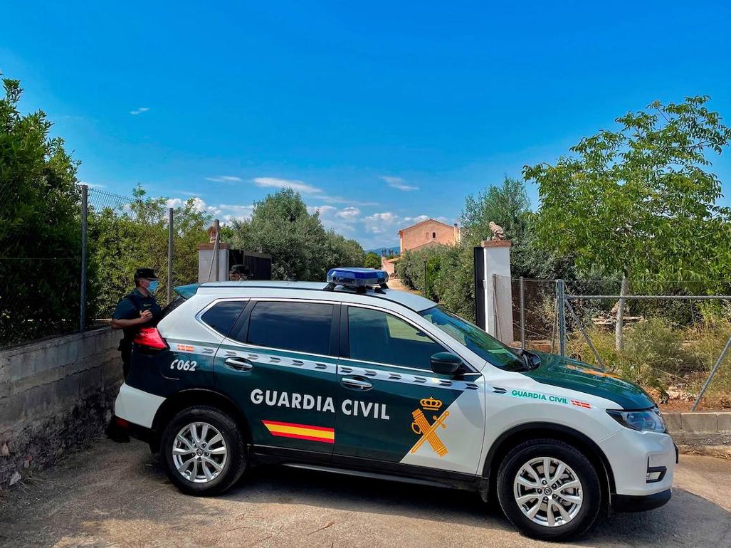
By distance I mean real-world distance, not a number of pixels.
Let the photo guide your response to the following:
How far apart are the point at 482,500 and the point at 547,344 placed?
22.4 feet

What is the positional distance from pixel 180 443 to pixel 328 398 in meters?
1.35

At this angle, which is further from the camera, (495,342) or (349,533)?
(495,342)

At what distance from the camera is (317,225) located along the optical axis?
2766 centimetres

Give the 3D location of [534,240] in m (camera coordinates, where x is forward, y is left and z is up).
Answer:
(9.71, -3.00, 0.60)

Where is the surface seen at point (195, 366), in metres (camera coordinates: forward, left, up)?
(4.63, 1.42, -0.78)

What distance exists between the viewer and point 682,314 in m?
10.3

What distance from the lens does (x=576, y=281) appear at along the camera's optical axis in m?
14.4

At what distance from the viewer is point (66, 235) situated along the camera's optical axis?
19.5ft

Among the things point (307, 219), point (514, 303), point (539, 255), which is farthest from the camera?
point (307, 219)

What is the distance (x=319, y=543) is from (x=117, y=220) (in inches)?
253

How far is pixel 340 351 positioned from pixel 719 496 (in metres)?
3.58

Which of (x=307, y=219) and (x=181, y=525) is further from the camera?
(x=307, y=219)

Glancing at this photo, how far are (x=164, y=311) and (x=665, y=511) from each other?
4.65 metres

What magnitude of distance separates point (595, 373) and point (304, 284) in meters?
2.69

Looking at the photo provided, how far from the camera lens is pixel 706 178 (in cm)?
820

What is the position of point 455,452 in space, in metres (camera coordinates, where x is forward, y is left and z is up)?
(4.09, -0.67, -1.33)

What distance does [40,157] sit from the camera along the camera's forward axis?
17.7 ft

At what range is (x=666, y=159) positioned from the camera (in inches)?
336

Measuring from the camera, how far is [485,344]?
4.73 metres

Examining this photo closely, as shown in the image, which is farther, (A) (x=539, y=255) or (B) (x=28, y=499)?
(A) (x=539, y=255)

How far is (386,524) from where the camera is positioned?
13.6ft

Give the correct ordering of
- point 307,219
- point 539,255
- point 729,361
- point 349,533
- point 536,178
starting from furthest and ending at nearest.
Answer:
point 307,219
point 539,255
point 536,178
point 729,361
point 349,533
